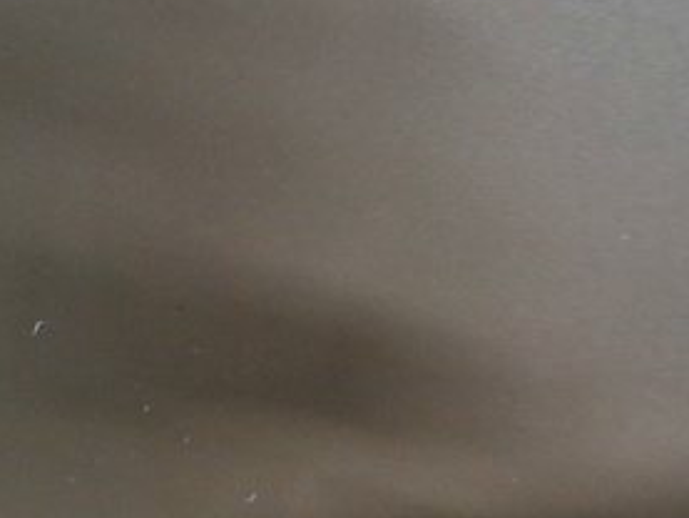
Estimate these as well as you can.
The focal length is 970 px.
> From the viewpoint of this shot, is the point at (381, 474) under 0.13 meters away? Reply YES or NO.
NO
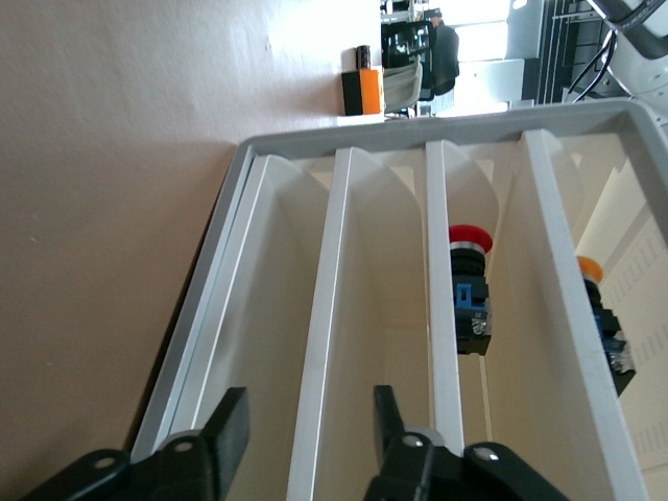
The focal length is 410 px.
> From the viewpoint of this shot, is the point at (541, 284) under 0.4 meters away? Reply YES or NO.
YES
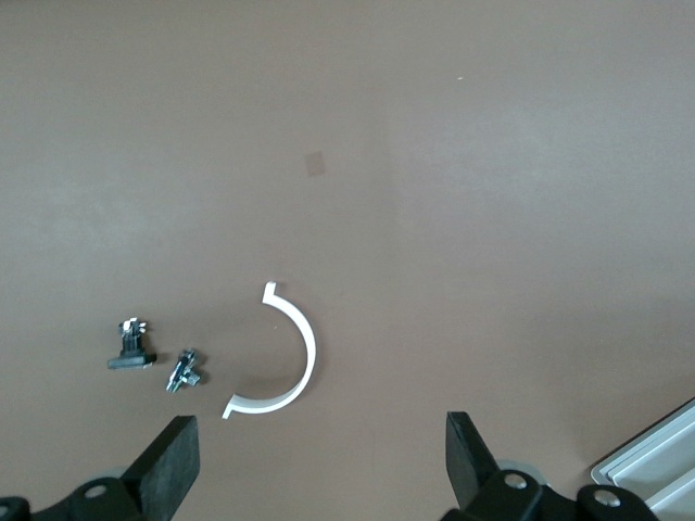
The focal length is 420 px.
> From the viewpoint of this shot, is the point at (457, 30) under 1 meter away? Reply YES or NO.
YES
